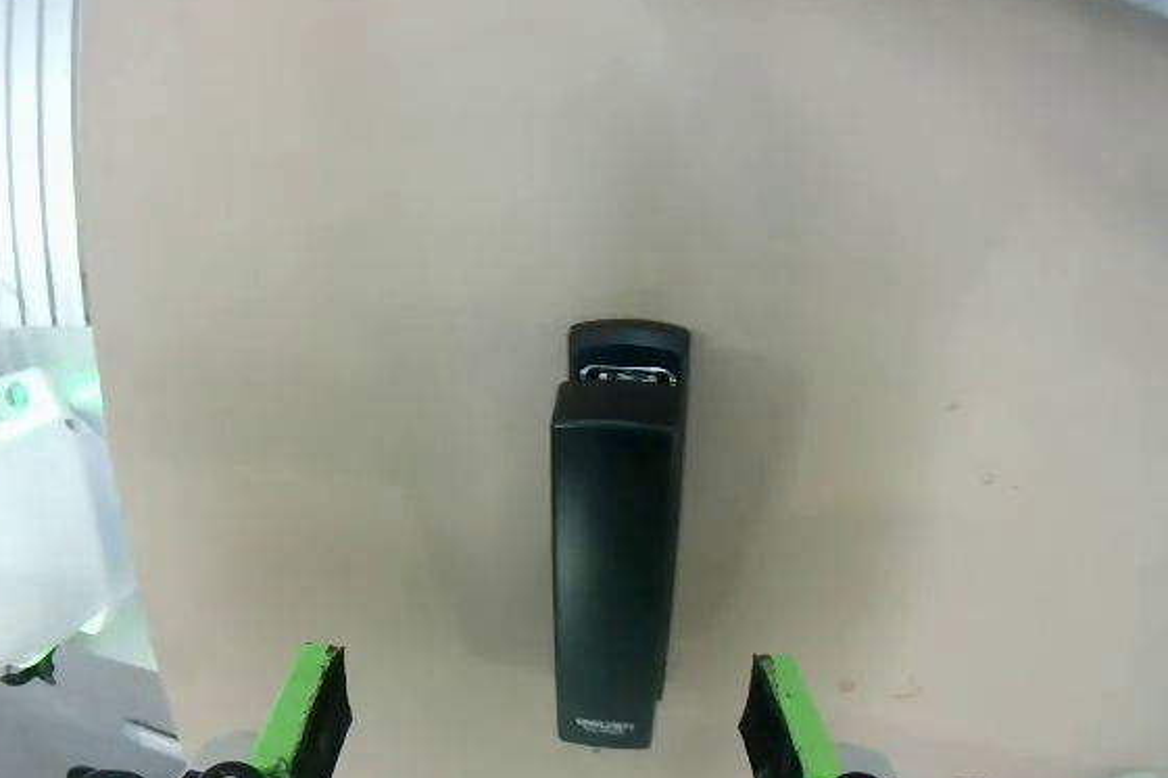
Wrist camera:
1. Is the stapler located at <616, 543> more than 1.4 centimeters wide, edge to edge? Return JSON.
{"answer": true}
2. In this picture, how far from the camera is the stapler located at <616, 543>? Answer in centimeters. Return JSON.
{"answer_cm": 16.6}
